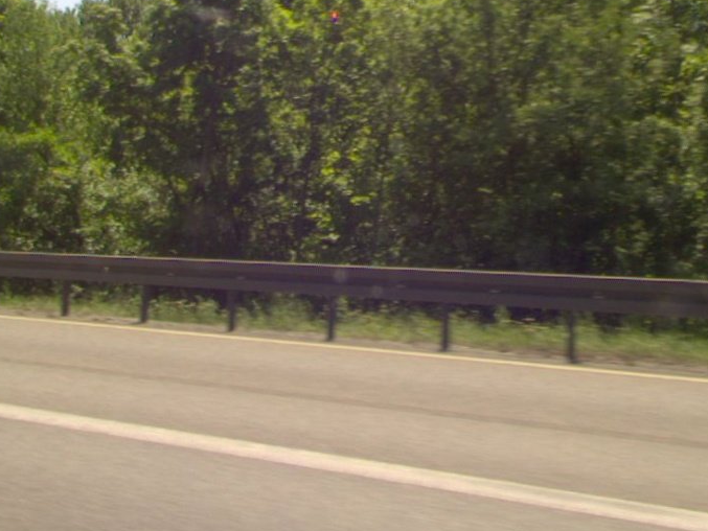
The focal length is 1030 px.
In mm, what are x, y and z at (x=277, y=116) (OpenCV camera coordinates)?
(-1674, -3121, 22065)

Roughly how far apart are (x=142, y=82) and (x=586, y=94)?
10857 millimetres

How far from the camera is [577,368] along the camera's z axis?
944 cm

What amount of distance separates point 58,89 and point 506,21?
40.6ft

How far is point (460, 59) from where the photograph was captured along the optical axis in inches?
661

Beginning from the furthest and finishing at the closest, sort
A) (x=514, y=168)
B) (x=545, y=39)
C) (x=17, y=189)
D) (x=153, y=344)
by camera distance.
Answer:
(x=17, y=189)
(x=514, y=168)
(x=545, y=39)
(x=153, y=344)

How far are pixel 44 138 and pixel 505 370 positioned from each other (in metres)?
15.5

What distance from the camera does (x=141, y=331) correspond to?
36.7ft

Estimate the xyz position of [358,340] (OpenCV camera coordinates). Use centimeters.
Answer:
(3, 77, 1127)

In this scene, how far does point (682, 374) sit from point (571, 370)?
1.07 meters

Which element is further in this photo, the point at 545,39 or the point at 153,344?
the point at 545,39

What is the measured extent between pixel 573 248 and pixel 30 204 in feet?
45.1

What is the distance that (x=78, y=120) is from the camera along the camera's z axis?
27229mm

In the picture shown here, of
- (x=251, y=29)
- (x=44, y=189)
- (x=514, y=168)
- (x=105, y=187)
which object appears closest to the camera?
(x=514, y=168)

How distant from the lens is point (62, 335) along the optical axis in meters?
11.0

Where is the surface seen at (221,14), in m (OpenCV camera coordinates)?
(-2.83, -5.13, 21.31)

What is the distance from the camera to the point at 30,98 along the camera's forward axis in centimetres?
2384

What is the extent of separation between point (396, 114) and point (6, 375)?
11.5 m

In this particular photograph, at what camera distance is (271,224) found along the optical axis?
26439mm

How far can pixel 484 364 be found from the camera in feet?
30.4

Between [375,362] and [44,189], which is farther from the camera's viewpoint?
[44,189]

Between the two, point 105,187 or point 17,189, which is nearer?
point 17,189

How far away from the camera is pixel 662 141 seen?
57.2ft
